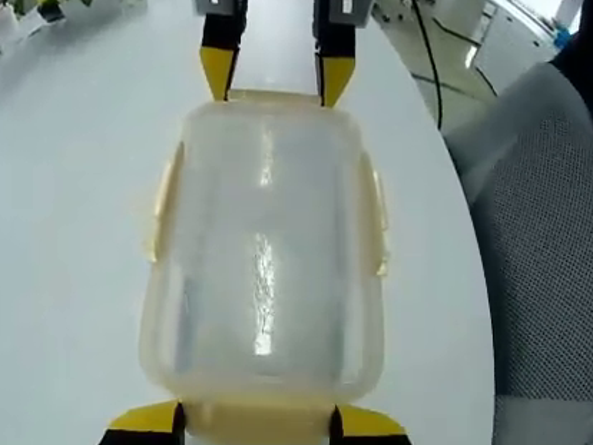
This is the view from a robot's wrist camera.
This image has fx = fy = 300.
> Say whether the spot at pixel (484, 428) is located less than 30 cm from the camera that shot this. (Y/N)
Y
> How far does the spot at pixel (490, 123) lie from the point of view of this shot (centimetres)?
27.2 cm
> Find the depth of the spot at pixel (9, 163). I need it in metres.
0.237 m
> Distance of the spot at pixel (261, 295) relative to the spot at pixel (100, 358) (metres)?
0.127 m
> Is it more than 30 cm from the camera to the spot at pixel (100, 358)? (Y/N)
N
